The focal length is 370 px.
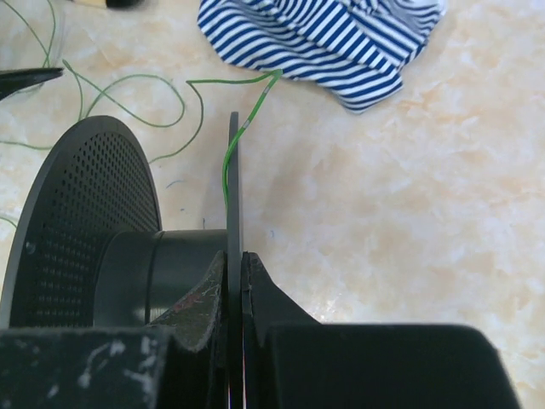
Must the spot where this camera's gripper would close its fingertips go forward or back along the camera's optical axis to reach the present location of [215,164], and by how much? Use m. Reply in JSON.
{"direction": "forward", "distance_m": 0.214}

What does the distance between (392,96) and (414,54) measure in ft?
0.139

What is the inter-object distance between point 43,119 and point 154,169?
0.433ft

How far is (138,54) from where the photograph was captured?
377 mm

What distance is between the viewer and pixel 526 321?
13.78 inches

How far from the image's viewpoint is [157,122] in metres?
0.368

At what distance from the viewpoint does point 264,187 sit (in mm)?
362

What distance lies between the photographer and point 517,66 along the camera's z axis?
383 millimetres

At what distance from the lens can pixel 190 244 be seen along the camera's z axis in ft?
0.532

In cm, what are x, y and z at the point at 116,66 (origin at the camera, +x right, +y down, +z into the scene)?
(-16.4, -14.5, 37.5)

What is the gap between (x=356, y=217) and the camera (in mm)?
359

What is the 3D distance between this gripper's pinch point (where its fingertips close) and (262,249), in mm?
207

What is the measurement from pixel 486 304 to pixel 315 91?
260 mm

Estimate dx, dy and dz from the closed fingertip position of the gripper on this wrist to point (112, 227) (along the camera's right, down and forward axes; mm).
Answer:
(-60, -11, 15)

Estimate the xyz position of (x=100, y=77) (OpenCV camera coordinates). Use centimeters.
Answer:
(-18.0, -13.3, 37.3)

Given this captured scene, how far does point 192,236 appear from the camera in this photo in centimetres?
16.8

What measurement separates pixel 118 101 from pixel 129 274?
0.906ft

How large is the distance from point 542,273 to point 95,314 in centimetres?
38.8

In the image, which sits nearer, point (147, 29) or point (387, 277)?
point (387, 277)

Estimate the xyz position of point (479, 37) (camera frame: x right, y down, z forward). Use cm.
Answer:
(21.0, -17.1, 38.6)

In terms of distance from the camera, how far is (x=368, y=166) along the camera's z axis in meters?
0.366

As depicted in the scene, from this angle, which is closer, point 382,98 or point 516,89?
point 382,98

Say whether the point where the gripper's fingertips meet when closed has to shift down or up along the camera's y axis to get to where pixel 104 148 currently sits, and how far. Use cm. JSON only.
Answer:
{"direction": "up", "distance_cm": 4.6}

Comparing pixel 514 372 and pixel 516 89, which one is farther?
pixel 516 89

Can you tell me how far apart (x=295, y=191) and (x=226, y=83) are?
13.0 centimetres
